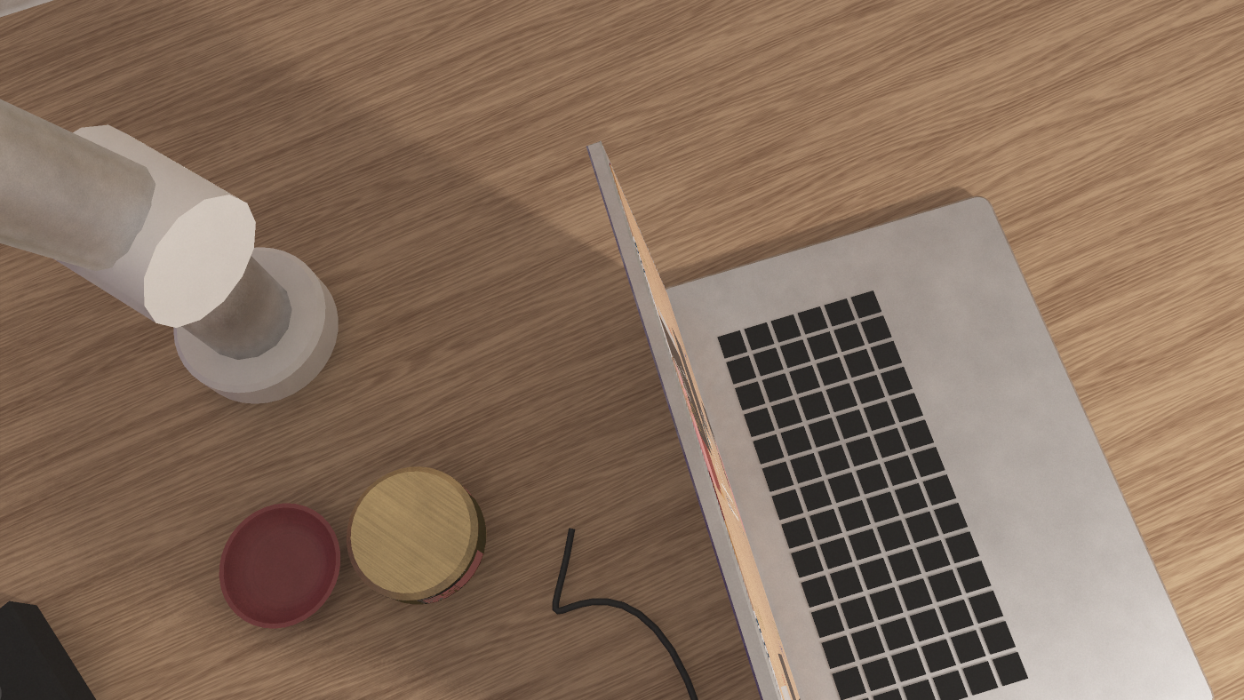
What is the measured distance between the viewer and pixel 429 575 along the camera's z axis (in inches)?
26.14

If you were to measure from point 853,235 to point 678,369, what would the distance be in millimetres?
274

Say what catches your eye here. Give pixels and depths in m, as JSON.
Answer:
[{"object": "bowl", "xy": [279, 566], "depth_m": 0.704}]

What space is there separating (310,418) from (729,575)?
1.265ft

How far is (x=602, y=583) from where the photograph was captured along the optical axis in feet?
2.261

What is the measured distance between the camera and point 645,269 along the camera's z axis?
0.532 metres

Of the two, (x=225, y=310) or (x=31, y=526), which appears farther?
(x=31, y=526)

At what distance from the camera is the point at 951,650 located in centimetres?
64.9

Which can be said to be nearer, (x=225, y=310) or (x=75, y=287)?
(x=225, y=310)

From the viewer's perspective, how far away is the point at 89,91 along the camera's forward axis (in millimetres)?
841

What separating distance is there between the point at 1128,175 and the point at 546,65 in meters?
0.431

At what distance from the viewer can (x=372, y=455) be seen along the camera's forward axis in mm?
728

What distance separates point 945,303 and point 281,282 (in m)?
0.455

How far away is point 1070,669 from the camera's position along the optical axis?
2.102 ft

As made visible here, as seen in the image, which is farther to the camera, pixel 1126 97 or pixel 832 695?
pixel 1126 97

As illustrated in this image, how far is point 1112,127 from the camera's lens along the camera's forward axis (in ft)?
2.513

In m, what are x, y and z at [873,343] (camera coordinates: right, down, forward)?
(0.169, -0.004, 0.715)

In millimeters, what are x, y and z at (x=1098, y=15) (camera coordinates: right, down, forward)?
(356, -250, 796)
